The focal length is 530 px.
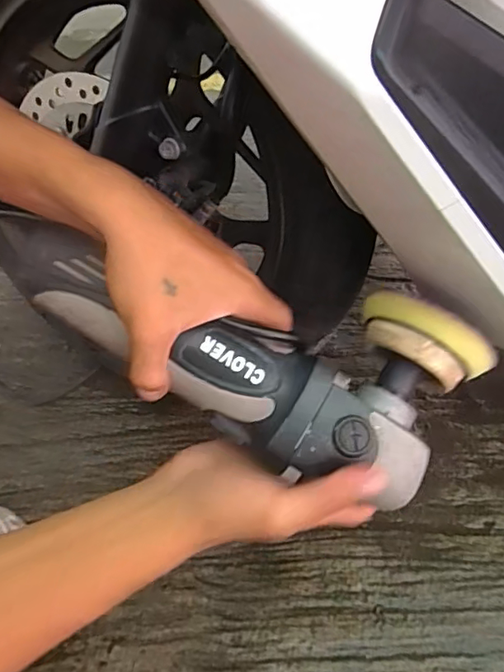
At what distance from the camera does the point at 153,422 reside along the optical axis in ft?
2.14

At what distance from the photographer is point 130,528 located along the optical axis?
30.9 cm

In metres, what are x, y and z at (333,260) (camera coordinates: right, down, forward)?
(0.071, -0.066, 0.447)

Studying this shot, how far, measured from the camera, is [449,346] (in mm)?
325

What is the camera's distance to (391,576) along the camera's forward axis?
20.53 inches

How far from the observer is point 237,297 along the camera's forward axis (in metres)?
0.32

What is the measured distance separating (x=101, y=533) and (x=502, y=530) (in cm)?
42.2

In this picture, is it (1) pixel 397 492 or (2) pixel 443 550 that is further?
(2) pixel 443 550

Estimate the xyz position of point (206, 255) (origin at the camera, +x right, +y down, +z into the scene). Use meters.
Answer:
(-0.027, -0.049, 0.313)

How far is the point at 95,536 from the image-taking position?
0.31 metres

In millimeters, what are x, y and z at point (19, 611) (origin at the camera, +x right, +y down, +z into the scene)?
(-116, 137, 290)

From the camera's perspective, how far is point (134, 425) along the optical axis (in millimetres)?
654

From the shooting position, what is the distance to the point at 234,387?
0.33m

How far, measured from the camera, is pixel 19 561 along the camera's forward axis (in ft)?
0.99

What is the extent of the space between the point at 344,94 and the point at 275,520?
222 mm

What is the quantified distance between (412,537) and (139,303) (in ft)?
1.30

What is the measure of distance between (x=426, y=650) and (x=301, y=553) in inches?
5.29

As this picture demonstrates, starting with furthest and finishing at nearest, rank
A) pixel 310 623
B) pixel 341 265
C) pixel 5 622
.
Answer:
pixel 310 623
pixel 341 265
pixel 5 622

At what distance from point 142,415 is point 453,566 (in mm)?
377

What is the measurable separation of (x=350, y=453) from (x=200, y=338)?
0.11 metres

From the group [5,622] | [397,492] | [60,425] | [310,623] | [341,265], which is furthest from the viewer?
[60,425]

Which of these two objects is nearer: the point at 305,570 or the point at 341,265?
the point at 341,265

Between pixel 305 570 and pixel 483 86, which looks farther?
pixel 305 570
